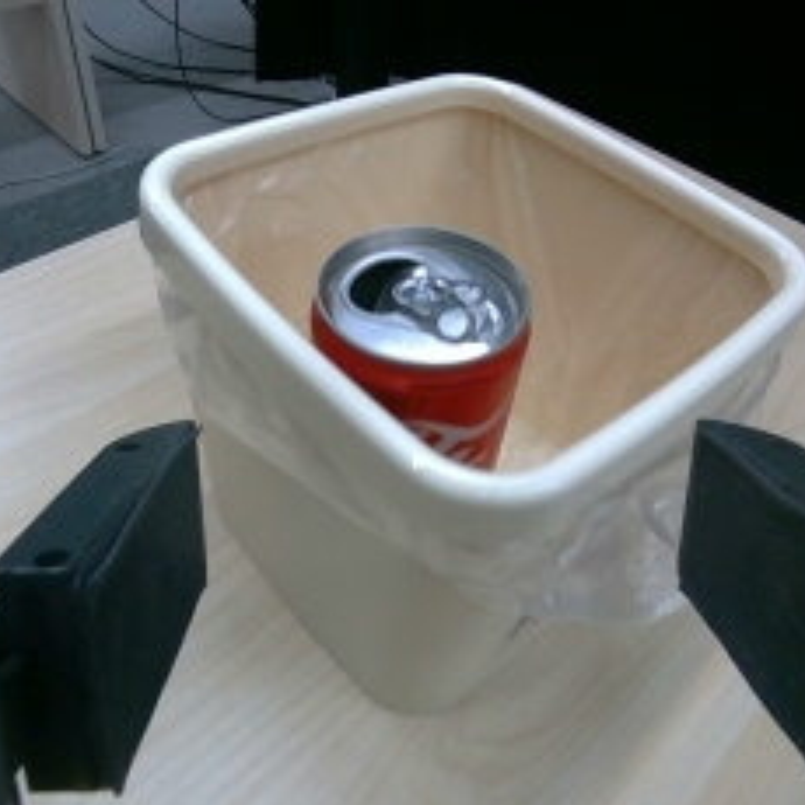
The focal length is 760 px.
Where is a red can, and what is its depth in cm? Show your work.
Location: (421, 351)
Edges: (314, 310), (520, 364)
Span in pixels = sqrt((520 - 314)^2 + (364 - 310)^2) = 213 px
Physical span: about 5.2 cm
Depth = focal length * physical span / span in pixels = 760 * 5.2 / 213 = 18.6 cm
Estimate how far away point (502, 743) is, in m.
0.270
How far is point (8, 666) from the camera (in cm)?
6.7
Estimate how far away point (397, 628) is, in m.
0.227
